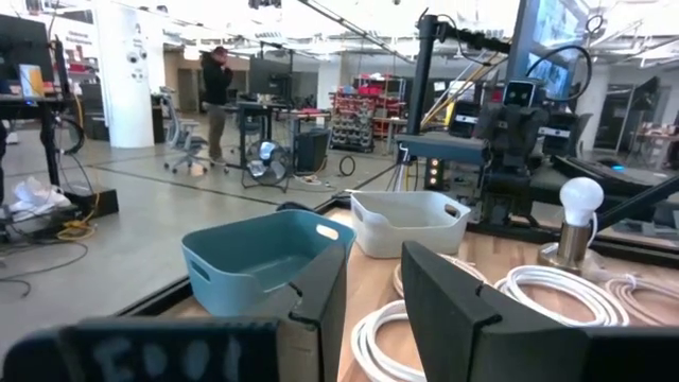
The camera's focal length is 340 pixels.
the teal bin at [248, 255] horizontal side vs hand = left
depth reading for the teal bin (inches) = 19.3
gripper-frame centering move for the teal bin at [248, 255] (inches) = left by 5.7 and down by 7.6
